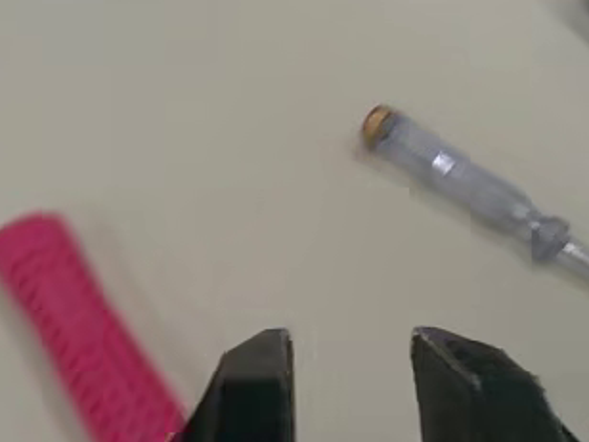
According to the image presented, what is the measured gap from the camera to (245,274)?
0.205 m

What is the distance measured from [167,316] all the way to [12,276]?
0.041 meters

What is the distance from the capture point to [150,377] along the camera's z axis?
6.91 inches

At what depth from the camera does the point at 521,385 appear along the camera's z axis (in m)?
0.074

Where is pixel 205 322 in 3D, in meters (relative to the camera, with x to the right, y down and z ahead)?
(-0.023, 0.026, 0.194)

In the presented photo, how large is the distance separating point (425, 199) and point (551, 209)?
0.125 feet

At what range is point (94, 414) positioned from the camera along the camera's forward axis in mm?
171

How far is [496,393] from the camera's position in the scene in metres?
0.073

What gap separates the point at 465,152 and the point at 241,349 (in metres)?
0.172

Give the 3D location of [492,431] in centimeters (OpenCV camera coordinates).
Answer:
(1.8, 2.0, 6.9)

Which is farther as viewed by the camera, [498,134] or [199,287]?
[498,134]

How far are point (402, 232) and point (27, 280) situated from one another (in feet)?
0.341

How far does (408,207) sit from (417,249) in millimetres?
16

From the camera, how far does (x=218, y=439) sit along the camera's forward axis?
6.8cm

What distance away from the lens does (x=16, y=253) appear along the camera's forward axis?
196 mm

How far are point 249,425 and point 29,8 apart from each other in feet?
0.821

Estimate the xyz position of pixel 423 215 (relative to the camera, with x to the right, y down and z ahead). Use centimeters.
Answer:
(3.8, -0.1, 22.2)

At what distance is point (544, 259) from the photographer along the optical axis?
8.45 inches

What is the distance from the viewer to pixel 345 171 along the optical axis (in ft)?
0.762
